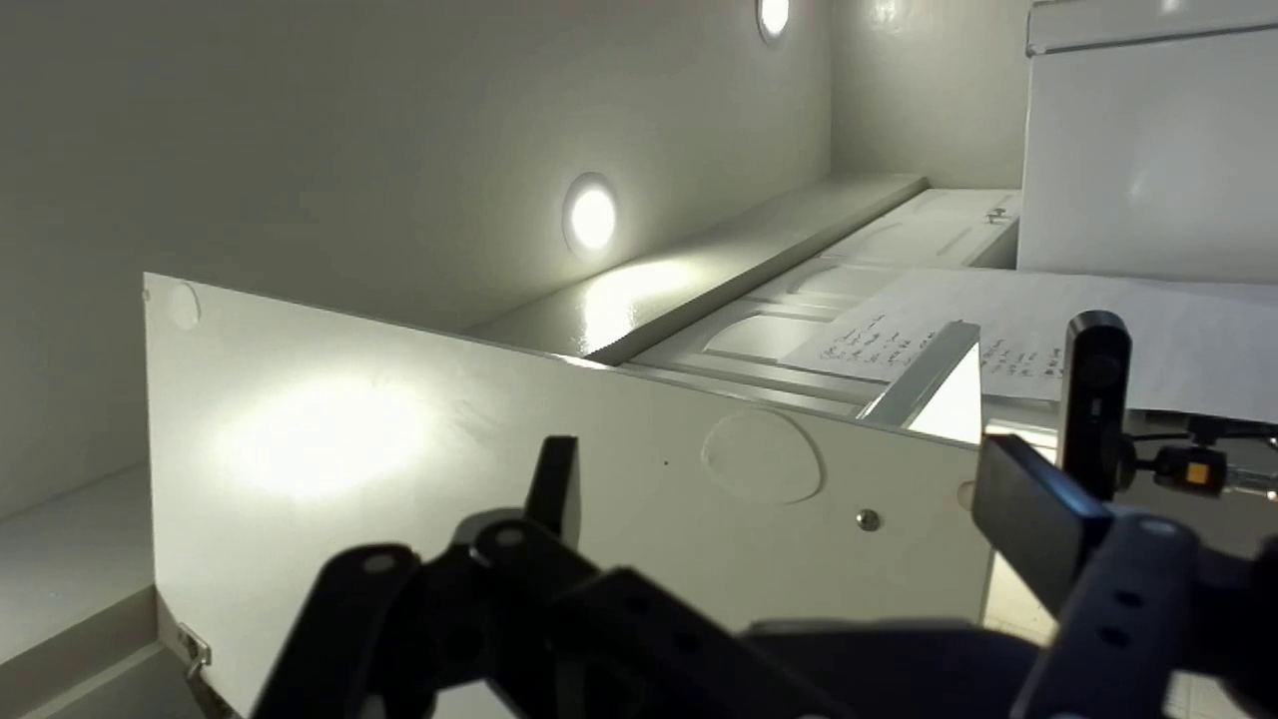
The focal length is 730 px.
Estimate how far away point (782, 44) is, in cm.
198.9
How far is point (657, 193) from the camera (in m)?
1.718
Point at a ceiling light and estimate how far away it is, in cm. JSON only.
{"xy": [592, 203], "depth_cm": 157.6}
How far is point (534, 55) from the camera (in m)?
1.386
